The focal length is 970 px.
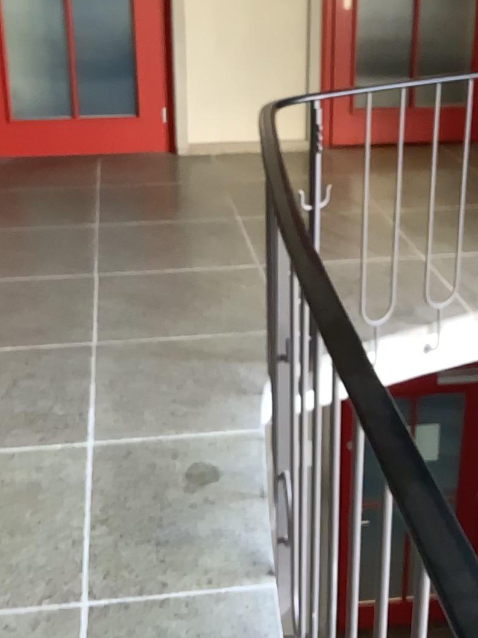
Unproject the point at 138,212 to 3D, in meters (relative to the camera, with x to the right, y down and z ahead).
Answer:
(-0.49, -0.53, 4.81)

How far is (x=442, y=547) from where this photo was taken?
35.0 inches

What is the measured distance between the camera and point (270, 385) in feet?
6.02

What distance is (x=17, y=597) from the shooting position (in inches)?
87.5

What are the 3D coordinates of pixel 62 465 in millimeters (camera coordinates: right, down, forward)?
(-482, 400, 2701)

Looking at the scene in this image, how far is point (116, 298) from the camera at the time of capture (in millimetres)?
3778

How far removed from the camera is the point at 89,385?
10.3 ft

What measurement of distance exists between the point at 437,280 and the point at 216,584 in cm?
205

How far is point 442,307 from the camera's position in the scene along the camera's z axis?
148 inches

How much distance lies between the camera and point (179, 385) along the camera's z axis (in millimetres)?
3124

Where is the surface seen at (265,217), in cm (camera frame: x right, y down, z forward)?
(6, -24, 232)

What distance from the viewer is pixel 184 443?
9.20 feet

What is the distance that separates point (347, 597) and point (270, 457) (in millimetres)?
515

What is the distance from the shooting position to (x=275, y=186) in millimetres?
2361
